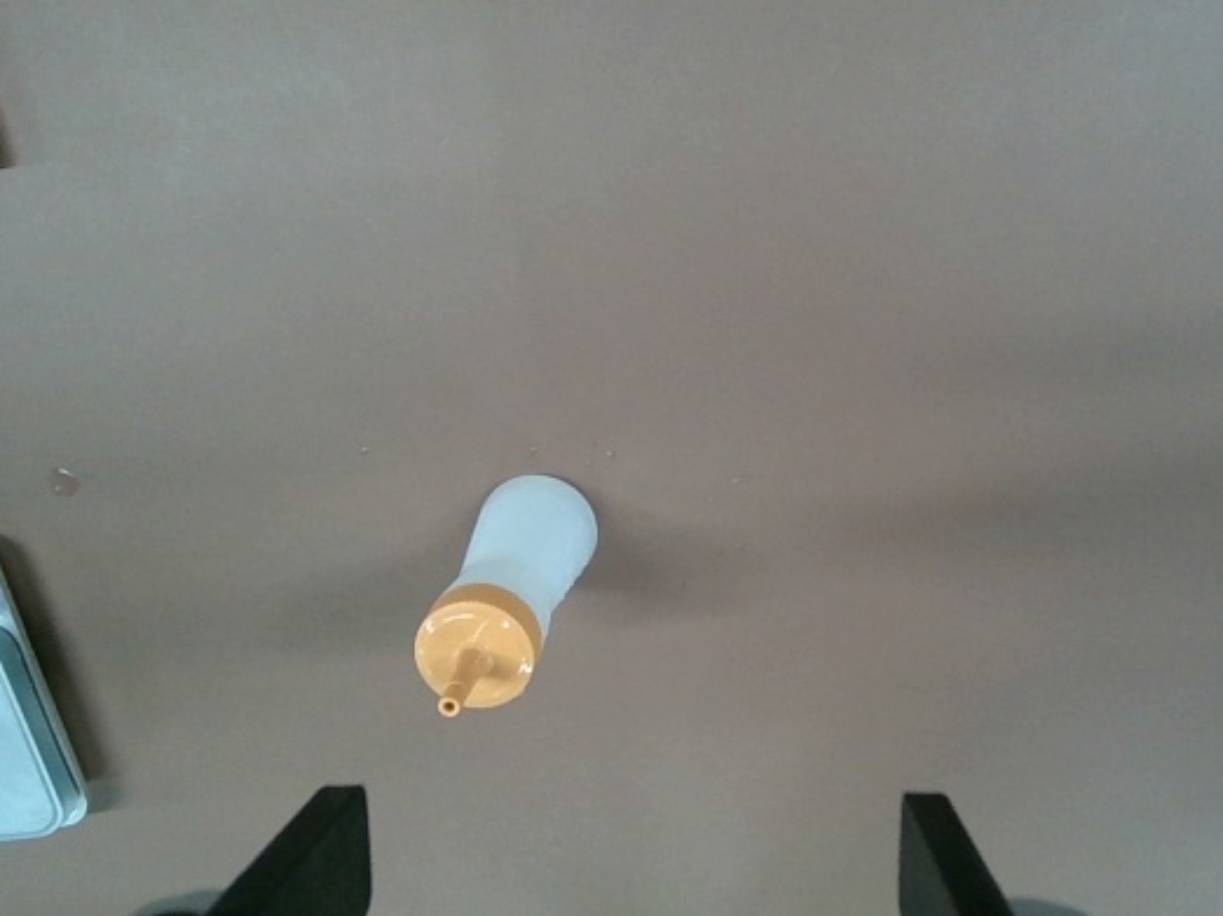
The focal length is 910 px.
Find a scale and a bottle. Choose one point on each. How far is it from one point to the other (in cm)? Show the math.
Scale: at (17, 788), depth ≈ 56.4 cm
Bottle: at (479, 640), depth ≈ 39.3 cm
Offset across the image ≈ 35.6 cm
Depth offset = 56.4 - 39.3 = 17.1 cm
Straight-line distance = sqrt(offset across the image^2 + depth offset^2) = sqrt(35.6^2 + 17.1^2) = 39.5 cm
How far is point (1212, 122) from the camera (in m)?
0.474
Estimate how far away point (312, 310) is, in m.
0.508
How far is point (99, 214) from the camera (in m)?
0.492
